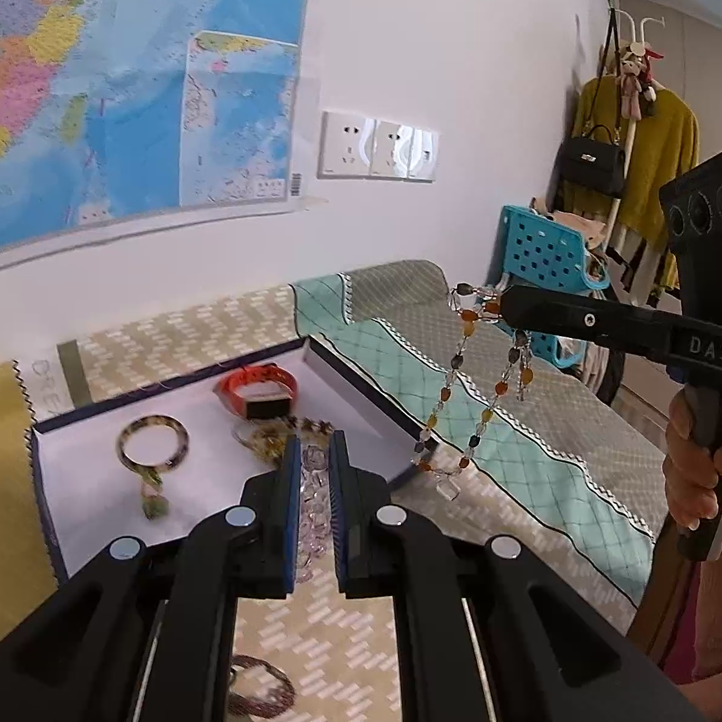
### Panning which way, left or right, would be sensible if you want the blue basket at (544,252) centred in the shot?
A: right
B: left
A

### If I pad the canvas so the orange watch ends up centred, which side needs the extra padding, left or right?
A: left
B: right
A

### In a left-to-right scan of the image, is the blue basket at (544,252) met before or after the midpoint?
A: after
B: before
A

